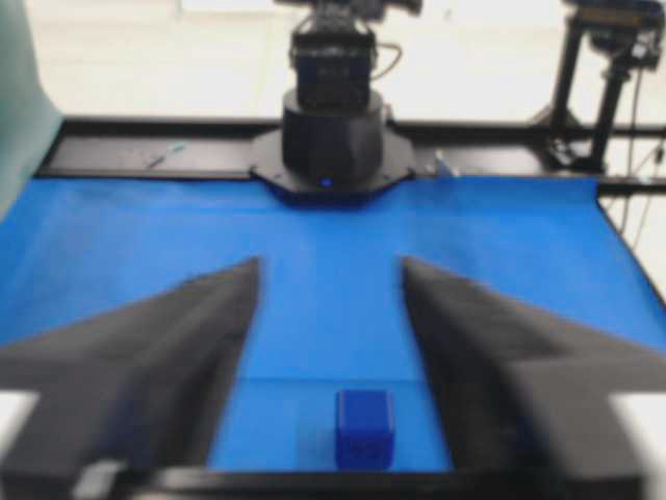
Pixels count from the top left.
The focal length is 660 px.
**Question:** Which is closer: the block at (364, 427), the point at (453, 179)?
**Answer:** block at (364, 427)

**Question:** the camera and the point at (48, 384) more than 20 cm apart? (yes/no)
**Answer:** no

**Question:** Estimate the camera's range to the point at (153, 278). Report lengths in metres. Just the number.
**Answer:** 0.643

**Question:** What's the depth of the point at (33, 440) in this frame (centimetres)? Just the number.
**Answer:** 9.0

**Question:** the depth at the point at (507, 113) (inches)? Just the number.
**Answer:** 96.3

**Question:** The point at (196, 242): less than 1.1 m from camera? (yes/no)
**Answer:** yes

